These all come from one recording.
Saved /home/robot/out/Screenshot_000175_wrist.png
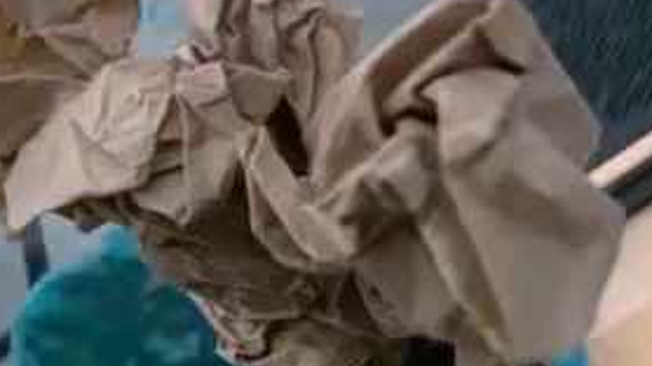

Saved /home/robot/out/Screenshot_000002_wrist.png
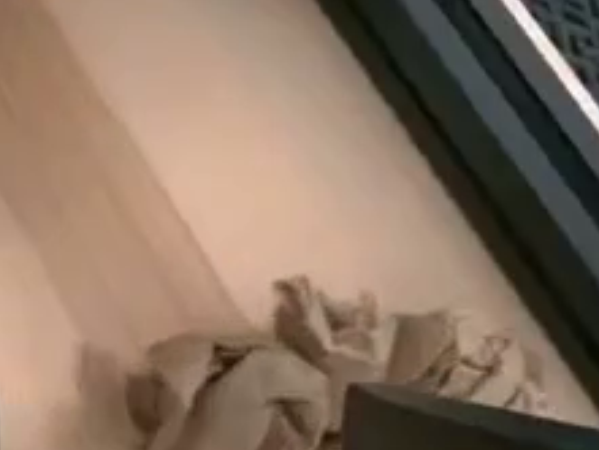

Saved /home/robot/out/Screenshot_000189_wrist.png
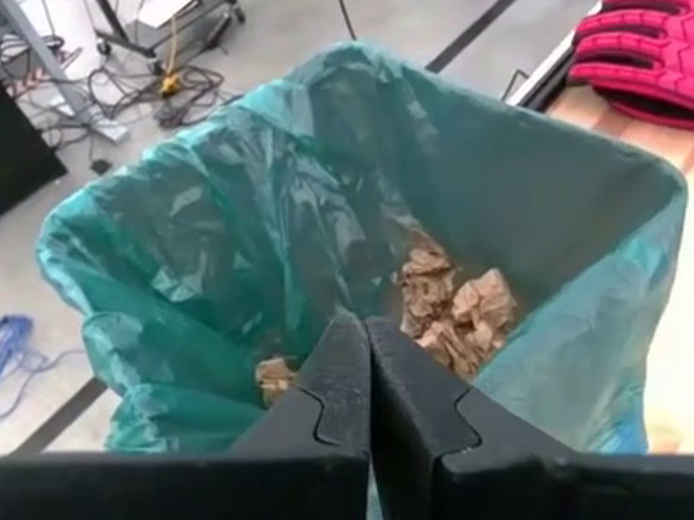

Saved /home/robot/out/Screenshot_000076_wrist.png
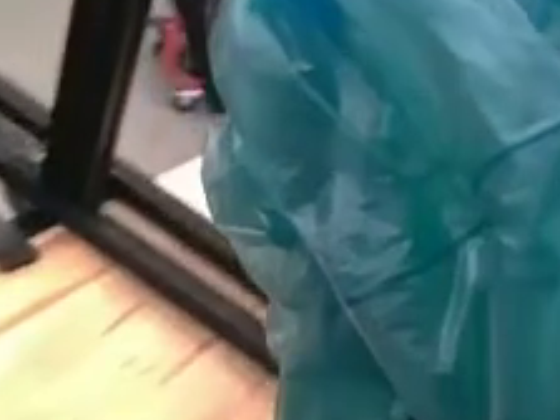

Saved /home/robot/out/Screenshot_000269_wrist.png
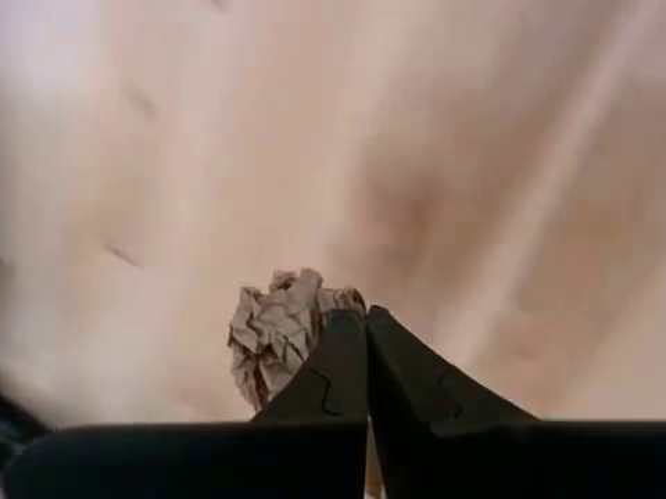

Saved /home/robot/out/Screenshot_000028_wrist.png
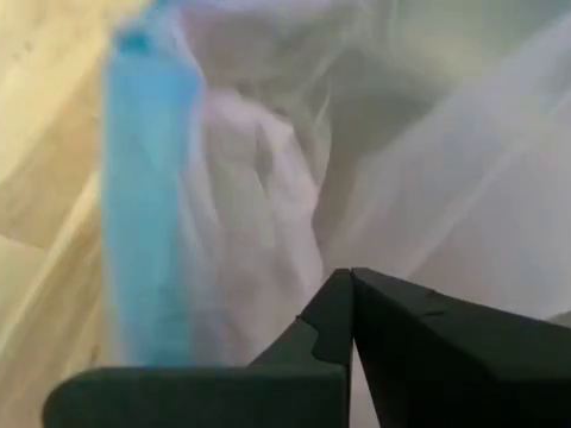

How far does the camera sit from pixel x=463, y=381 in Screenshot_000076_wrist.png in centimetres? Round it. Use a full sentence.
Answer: Measured from the camera, pixel x=463, y=381 in Screenshot_000076_wrist.png is 8 cm away.
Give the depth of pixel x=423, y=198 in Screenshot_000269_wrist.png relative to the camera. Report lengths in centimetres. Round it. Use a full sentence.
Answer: From where the picture was taken, pixel x=423, y=198 in Screenshot_000269_wrist.png is about 21 cm away.
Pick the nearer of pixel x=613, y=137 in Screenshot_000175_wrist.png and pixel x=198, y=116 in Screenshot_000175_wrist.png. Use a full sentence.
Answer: Between pixel x=613, y=137 in Screenshot_000175_wrist.png and pixel x=198, y=116 in Screenshot_000175_wrist.png, the one that comes first in depth is pixel x=198, y=116 in Screenshot_000175_wrist.png.
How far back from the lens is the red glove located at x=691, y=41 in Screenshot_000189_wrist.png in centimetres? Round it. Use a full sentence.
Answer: The distance from the camera to the red glove located at x=691, y=41 in Screenshot_000189_wrist.png is 52 cm.
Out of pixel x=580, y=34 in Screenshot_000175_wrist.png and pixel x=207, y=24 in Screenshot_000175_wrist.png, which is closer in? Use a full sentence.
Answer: Of the two, pixel x=580, y=34 in Screenshot_000175_wrist.png and pixel x=207, y=24 in Screenshot_000175_wrist.png, the one nearest the camera is pixel x=207, y=24 in Screenshot_000175_wrist.png.
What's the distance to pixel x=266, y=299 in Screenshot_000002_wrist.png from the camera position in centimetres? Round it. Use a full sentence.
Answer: From the lens, pixel x=266, y=299 in Screenshot_000002_wrist.png is about 17 cm away.
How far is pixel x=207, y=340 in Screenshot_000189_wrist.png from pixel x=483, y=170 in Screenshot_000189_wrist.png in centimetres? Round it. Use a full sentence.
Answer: A straight line from pixel x=207, y=340 in Screenshot_000189_wrist.png to pixel x=483, y=170 in Screenshot_000189_wrist.png would be 15 cm long.
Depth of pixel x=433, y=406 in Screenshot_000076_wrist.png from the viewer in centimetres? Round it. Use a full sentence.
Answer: The distance from the camera to pixel x=433, y=406 in Screenshot_000076_wrist.png is 8 cm.
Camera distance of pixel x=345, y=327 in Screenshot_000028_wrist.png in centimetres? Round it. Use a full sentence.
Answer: Pixel x=345, y=327 in Screenshot_000028_wrist.png appears at a camera distance of 7 cm.
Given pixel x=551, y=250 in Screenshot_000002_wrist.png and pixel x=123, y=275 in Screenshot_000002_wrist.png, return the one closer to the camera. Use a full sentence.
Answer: Depth-wise, of pixel x=551, y=250 in Screenshot_000002_wrist.png and pixel x=123, y=275 in Screenshot_000002_wrist.png, the nearer is pixel x=123, y=275 in Screenshot_000002_wrist.png.
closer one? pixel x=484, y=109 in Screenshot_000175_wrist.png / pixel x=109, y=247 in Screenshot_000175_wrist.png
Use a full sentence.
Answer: Looking at pixel x=484, y=109 in Screenshot_000175_wrist.png and pixel x=109, y=247 in Screenshot_000175_wrist.png, the camera sits closer to pixel x=484, y=109 in Screenshot_000175_wrist.png.
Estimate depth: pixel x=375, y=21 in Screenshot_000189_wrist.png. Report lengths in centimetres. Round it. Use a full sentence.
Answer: In camera coordinates, pixel x=375, y=21 in Screenshot_000189_wrist.png has a depth of 243 cm.
